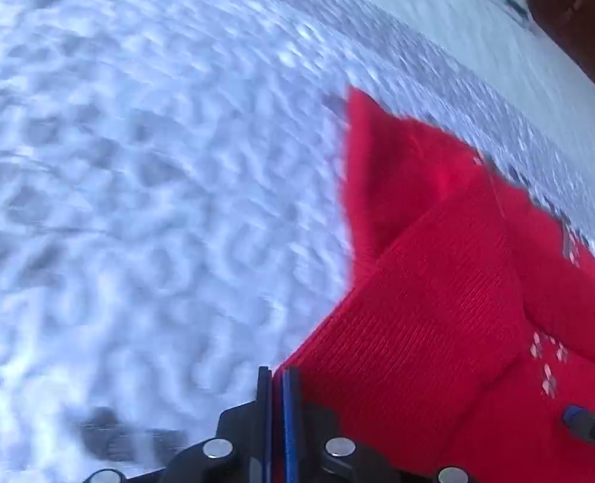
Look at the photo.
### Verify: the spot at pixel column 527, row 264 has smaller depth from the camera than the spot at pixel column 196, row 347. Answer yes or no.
no

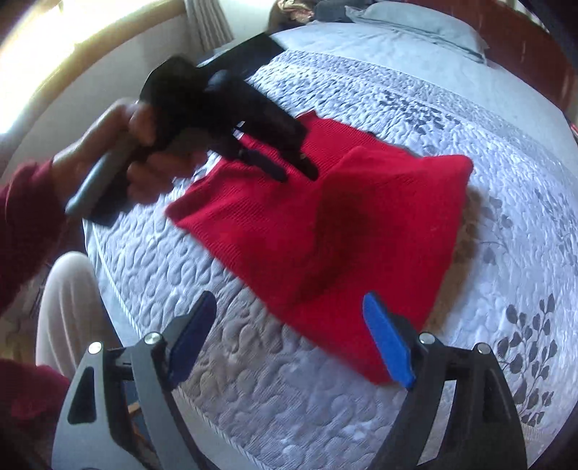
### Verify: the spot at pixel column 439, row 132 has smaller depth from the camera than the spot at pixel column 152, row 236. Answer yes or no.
no

